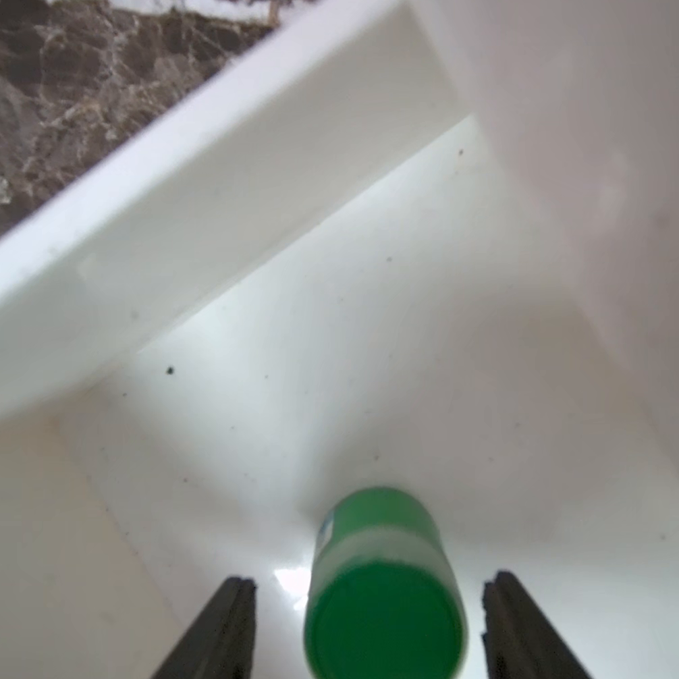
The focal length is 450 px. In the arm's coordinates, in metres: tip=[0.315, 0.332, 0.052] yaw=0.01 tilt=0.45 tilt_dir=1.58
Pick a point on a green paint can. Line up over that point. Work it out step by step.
Green paint can: pixel (381, 638)
Going straight down, the gripper lands at: (365, 603)
Offset right in the picture ≈ 0.003 m
Offset up in the picture ≈ 0.000 m
Picture right, in the arm's axes = (cos(yaw), sin(yaw)) = (cos(0.01), sin(0.01)) = (1.000, 0.010)
Picture up, in the arm's axes = (-sin(yaw), cos(yaw)) = (-0.010, 1.000)
Move = offset right × picture right + offset up × picture up = 0.003 × (1.000, 0.010) + 0.000 × (-0.010, 1.000) = (0.003, 0.000) m
Target = tip + move = (0.315, 0.332) + (0.003, 0.000) = (0.318, 0.332) m
Length of the move = √(0.003² + 0.000²) = 0.003 m
Lined up already (within 0.02 m)? 0.003 < 0.02, so yes
